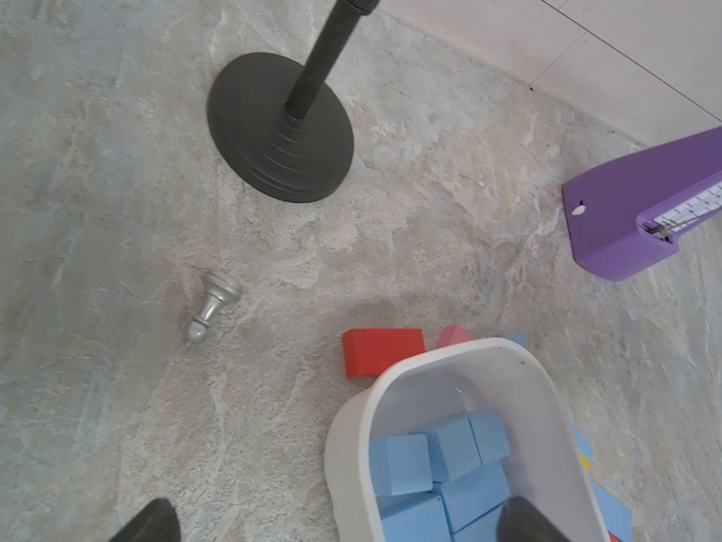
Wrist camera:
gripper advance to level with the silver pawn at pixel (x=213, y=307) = 135 millimetres.
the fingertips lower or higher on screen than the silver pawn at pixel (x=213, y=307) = Lower.
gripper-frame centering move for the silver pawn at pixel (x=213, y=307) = Left by 71 millimetres, then down by 28 millimetres.
